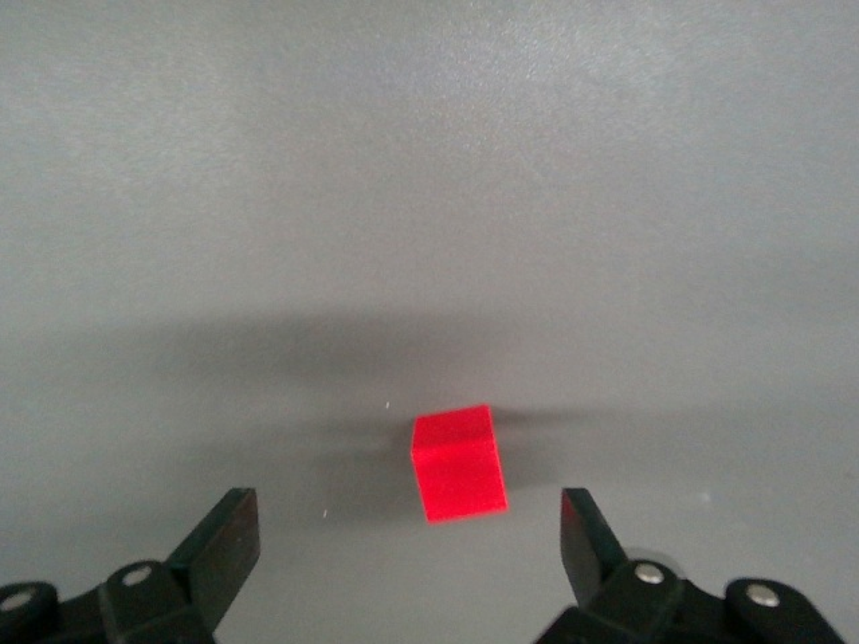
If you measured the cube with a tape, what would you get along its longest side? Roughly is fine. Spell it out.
Five centimetres
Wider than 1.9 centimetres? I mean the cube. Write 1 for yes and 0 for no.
1
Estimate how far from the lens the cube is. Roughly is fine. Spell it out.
Twenty centimetres
